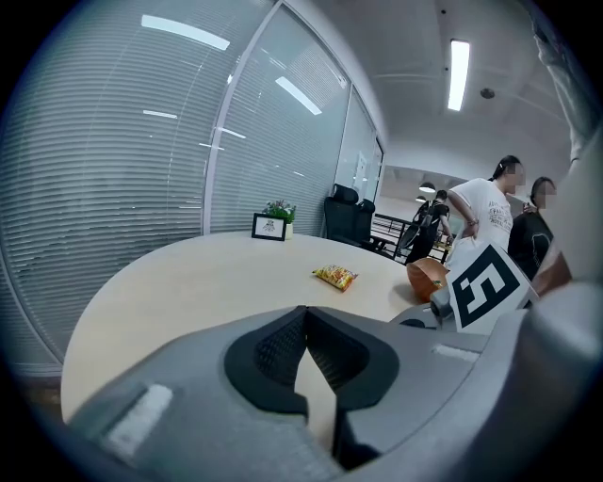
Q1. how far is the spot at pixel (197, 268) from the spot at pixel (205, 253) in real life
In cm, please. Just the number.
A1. 9.4

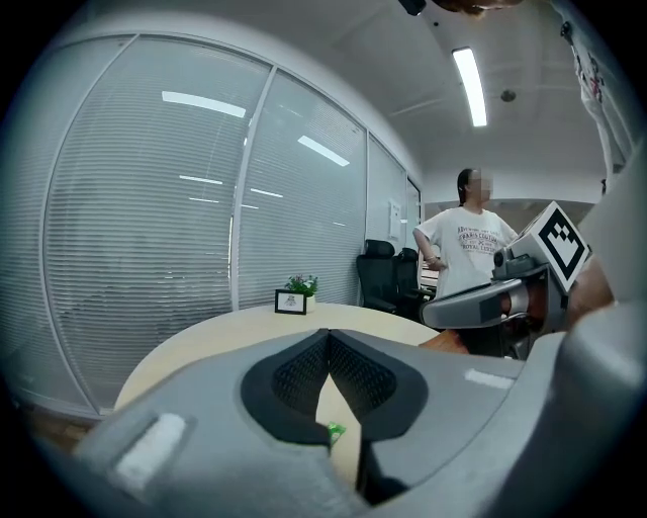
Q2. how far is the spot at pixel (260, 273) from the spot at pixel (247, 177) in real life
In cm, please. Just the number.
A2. 51.3

